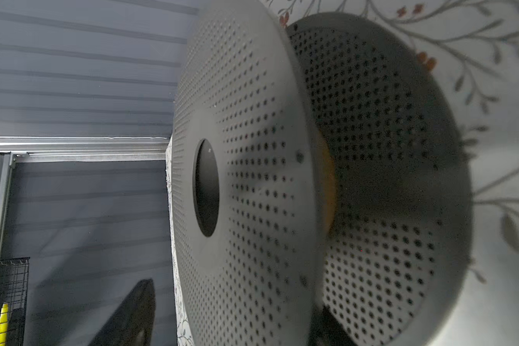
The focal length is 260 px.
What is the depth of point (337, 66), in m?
0.139
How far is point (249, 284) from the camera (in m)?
0.097
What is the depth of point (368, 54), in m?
0.121
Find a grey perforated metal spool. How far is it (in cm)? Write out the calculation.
Pixel: (399, 240)
Edges: (337, 193), (469, 176)
Apparent size = √((469 − 337)² + (193 − 176)²) = 133 px
Physical size ≈ 5.6 cm
Depth = focal length × physical size ÷ apparent size = 260 × 5.6 ÷ 133 = 10.9 cm
